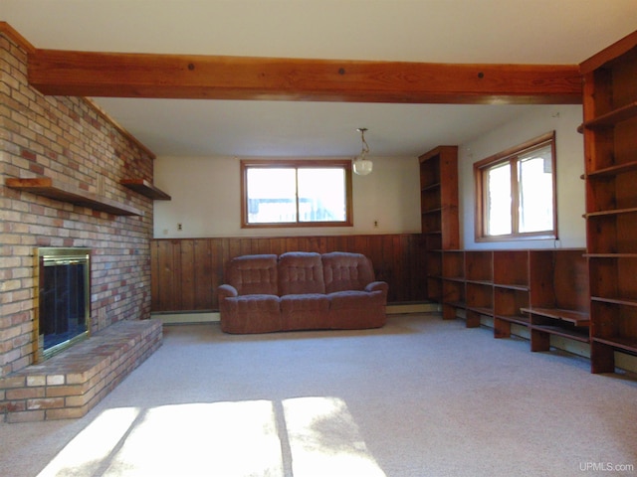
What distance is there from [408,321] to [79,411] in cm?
403

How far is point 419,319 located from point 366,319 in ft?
3.30

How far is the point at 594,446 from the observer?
6.41ft

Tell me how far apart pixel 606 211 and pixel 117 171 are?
456 centimetres

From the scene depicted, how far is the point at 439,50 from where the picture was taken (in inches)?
113

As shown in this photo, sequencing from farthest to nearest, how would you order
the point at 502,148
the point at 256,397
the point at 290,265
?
the point at 290,265 → the point at 502,148 → the point at 256,397

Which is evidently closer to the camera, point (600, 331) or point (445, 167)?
point (600, 331)

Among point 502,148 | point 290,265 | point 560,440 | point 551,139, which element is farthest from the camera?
point 290,265

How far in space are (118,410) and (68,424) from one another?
0.27 metres

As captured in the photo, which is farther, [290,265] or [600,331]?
[290,265]

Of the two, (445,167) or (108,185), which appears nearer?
(108,185)

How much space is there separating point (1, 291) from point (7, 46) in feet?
5.01

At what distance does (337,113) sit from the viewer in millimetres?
4129

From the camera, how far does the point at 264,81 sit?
9.59ft

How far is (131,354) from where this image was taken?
3336 millimetres

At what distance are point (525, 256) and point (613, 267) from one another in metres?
1.26

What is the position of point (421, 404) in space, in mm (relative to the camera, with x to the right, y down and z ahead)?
(649, 1050, 2506)

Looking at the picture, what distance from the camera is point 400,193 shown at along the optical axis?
20.6 ft

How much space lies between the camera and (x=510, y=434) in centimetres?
209

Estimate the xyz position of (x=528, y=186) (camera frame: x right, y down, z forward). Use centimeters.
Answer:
(228, -57, 434)

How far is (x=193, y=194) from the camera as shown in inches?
233

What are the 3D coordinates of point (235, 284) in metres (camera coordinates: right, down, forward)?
(-1.10, 0.61, 5.28)

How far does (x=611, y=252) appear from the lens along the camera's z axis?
3.10 m
